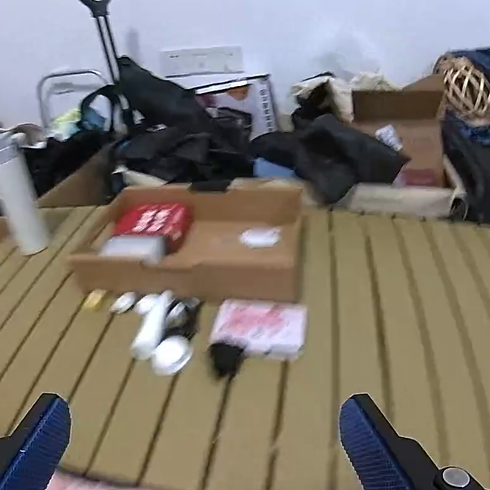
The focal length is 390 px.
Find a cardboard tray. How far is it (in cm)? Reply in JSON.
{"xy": [213, 265], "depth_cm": 47.1}
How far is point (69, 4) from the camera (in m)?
0.962
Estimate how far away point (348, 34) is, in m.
0.871
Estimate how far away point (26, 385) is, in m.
0.445
